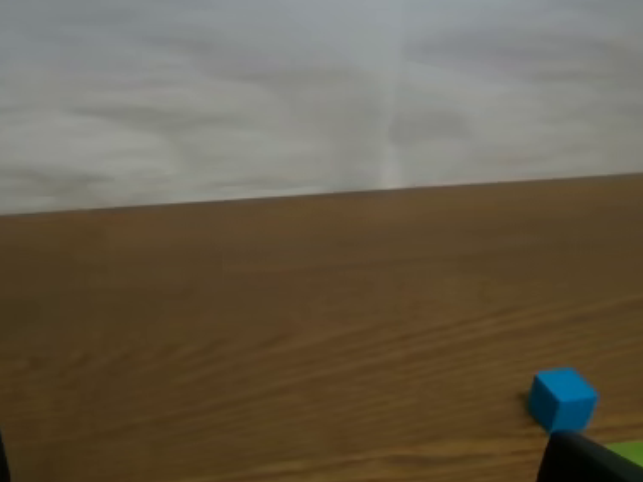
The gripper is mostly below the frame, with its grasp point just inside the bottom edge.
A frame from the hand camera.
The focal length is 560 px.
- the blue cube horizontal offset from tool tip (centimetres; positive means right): 16.4
